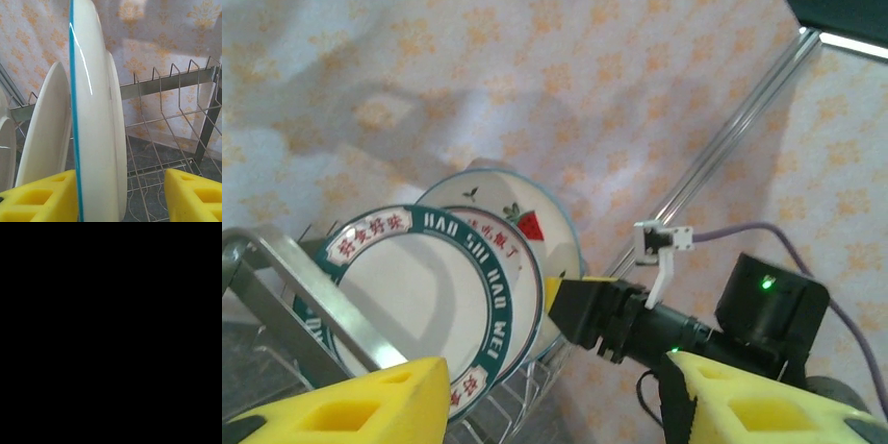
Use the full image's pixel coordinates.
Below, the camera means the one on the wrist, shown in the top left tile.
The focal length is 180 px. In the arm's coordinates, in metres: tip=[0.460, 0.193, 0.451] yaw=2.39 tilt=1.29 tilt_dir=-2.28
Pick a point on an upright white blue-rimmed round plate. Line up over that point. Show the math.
Upright white blue-rimmed round plate: pixel (95, 115)
Going straight down, the gripper lands at: (122, 177)
Gap right in the image ≈ -0.004 m
Gap up in the image ≈ 0.002 m
Image right, in the arm's axes = (cos(yaw), sin(yaw)) = (cos(2.39), sin(2.39)) = (-0.731, 0.683)
Image up, in the arm's axes = (-sin(yaw), cos(yaw)) = (-0.683, -0.731)
Move = gap right * image right + gap up * image up = -0.004 * (-0.731, 0.683) + 0.002 * (-0.683, -0.731) = (0.002, -0.004) m
Goal = tip + move = (0.460, 0.193) + (0.002, -0.004) = (0.462, 0.189) m
Distance to move = sqrt(0.002^2 + (-0.004)^2) = 0.004 m
Lined up before moving (within 0.02 m)? 0.004 < 0.02, so yes
